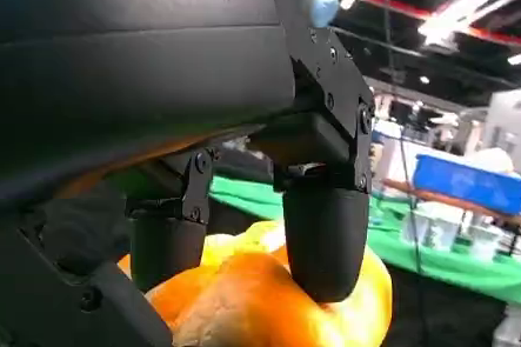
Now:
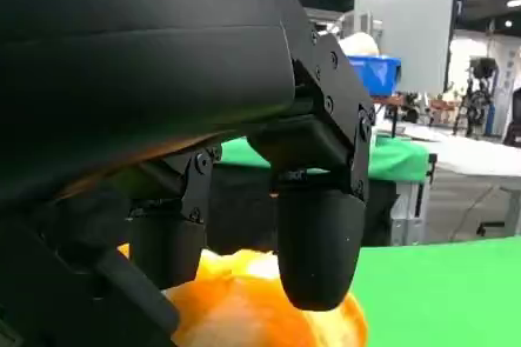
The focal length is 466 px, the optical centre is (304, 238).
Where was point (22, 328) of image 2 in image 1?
on the gripper
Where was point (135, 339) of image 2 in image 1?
on the gripper
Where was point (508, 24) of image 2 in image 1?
out of view
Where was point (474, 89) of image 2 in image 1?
out of view
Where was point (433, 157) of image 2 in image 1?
out of view
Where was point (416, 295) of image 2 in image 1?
out of view
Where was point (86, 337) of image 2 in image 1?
on the gripper
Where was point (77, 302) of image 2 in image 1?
on the gripper
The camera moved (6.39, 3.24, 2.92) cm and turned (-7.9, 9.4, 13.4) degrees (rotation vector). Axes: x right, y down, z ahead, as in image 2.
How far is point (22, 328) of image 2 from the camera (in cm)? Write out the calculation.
Match in image 1: it moves with the camera, so can't triangulate
Depth by eye ≈ 7.4 cm
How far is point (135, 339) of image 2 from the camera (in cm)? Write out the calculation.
Match in image 1: it moves with the camera, so can't triangulate
Depth by eye ≈ 8.9 cm
